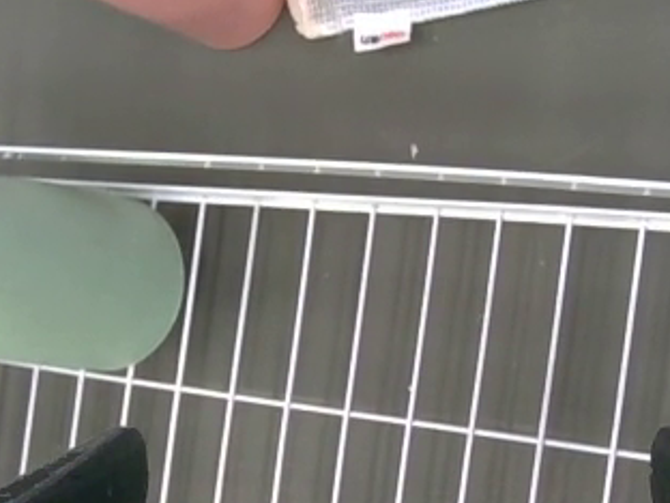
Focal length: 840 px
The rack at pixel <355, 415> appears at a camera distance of 14.9 inches.
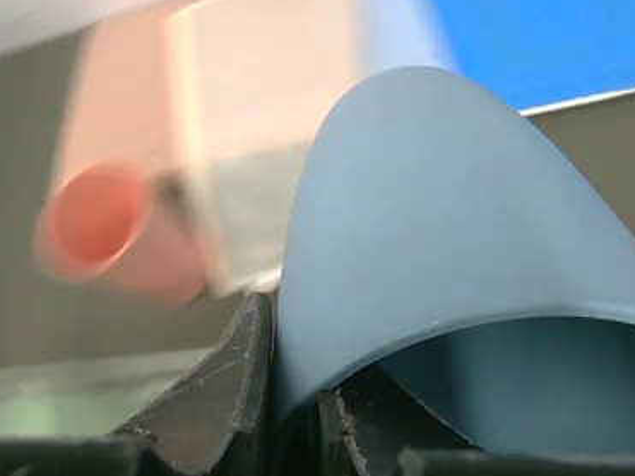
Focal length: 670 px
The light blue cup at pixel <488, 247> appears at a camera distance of 4.1 inches.
